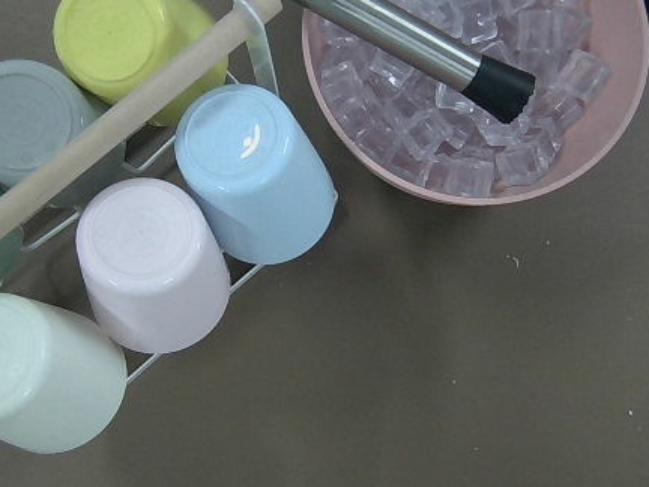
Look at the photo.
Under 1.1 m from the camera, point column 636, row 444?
yep
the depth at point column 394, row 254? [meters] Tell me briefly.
0.471 m or so.
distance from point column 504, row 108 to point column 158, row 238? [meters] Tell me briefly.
Around 0.211 m, point to point.
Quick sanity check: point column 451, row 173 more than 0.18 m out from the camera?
yep
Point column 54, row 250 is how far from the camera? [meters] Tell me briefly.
Maybe 0.469 m.
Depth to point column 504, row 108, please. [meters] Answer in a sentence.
It's roughly 0.400 m from the lens.
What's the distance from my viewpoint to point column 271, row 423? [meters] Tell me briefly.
0.452 m or so.
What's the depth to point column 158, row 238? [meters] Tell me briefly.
0.312 m.
